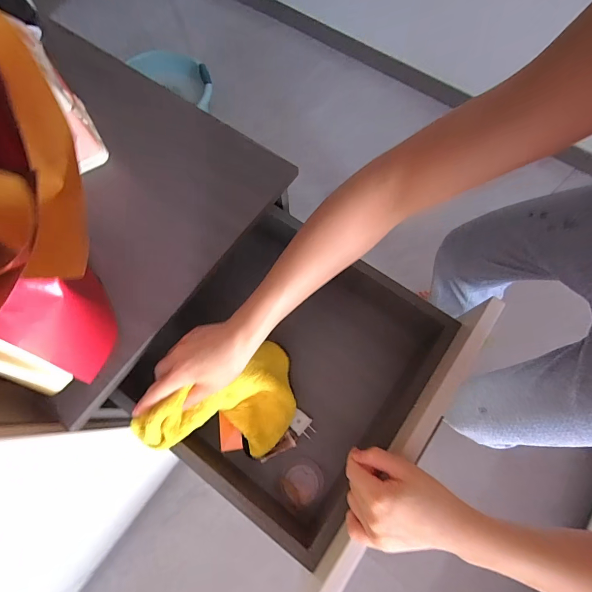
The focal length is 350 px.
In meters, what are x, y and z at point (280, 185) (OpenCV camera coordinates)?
(-0.022, -0.155, 0.492)

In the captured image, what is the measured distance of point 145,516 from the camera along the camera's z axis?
943 millimetres

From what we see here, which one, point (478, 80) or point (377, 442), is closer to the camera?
point (377, 442)

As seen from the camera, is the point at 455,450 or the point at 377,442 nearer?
the point at 377,442

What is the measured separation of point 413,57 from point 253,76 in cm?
56.5

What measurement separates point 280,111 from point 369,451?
50.46 inches

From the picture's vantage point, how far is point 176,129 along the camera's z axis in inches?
20.42

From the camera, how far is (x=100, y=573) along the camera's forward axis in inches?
36.52

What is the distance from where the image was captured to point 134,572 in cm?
92.5

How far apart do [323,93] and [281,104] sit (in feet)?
0.565

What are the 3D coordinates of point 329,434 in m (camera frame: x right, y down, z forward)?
(0.053, 0.217, 0.548)

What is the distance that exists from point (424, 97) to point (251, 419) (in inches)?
53.03

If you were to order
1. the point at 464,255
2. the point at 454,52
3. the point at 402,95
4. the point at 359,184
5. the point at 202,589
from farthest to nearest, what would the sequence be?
1. the point at 402,95
2. the point at 454,52
3. the point at 202,589
4. the point at 464,255
5. the point at 359,184

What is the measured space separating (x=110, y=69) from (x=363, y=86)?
104.3cm

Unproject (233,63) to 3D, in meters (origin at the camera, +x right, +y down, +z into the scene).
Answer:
(-0.228, -0.852, 1.283)

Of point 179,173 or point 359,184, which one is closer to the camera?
point 359,184

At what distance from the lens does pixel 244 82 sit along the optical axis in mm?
1277

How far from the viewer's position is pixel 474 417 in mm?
578

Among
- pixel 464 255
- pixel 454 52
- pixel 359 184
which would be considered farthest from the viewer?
pixel 454 52

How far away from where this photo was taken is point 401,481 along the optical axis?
0.349m

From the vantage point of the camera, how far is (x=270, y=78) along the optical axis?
1.281 meters

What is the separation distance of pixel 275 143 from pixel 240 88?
22.3 cm

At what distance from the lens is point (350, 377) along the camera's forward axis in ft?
1.867
